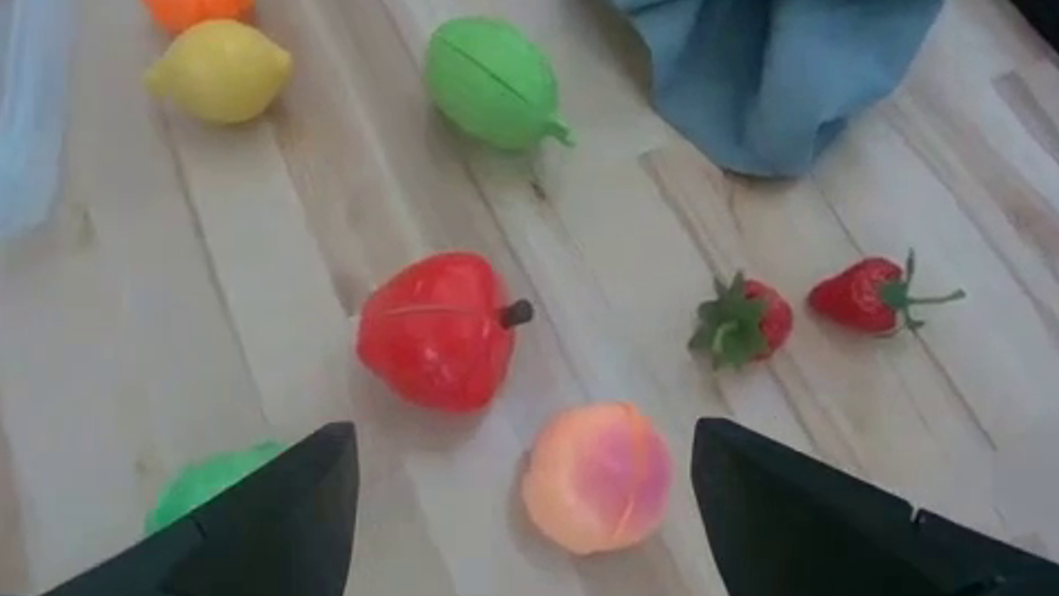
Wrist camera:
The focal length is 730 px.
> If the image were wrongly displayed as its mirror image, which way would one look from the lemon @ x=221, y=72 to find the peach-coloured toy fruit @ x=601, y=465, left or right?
left
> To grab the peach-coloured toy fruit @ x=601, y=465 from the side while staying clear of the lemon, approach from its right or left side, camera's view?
right
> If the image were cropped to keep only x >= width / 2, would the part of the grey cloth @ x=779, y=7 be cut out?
no
